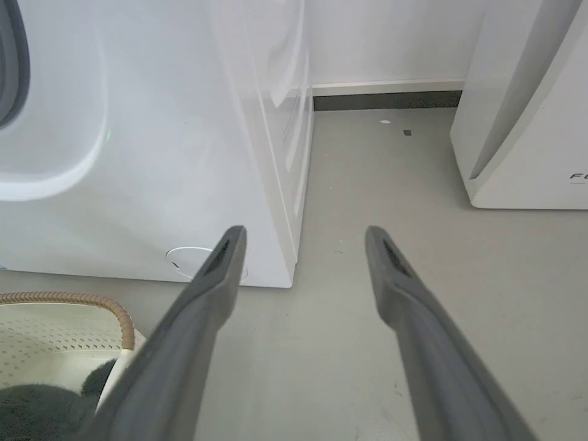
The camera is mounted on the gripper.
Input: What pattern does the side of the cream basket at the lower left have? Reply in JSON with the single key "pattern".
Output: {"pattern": "small holes"}
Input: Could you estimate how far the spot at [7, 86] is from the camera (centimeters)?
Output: 24.5
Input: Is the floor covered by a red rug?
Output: No, it's bare and grey.
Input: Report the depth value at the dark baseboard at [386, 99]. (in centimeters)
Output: 75.2
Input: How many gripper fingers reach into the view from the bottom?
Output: There are two gripper fingers.
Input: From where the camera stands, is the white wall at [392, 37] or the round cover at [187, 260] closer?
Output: round cover
